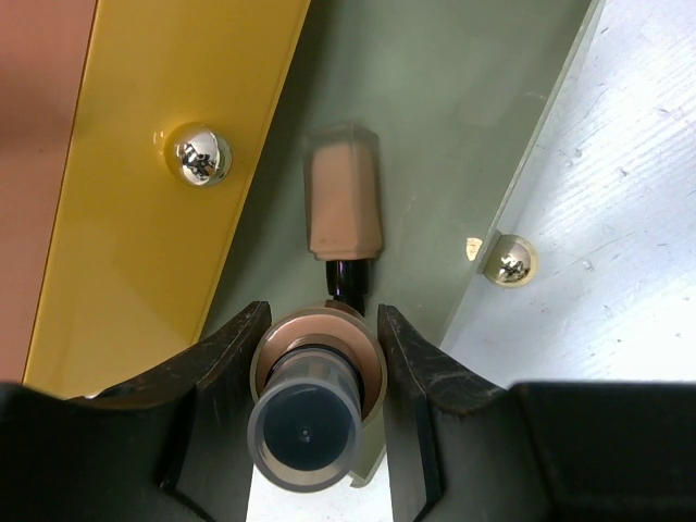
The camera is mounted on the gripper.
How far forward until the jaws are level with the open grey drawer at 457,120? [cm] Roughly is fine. The open grey drawer at 457,120: 13 cm.
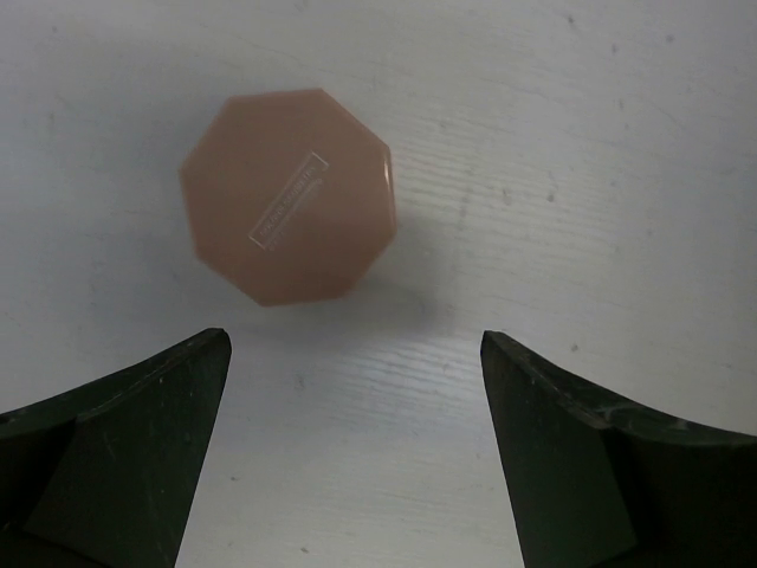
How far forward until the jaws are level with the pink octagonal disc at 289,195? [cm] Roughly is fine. The pink octagonal disc at 289,195: 3 cm.
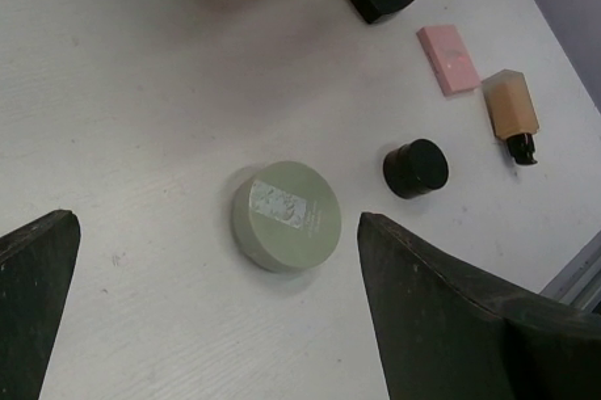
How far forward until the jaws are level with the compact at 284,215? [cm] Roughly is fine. The compact at 284,215: 11 cm.
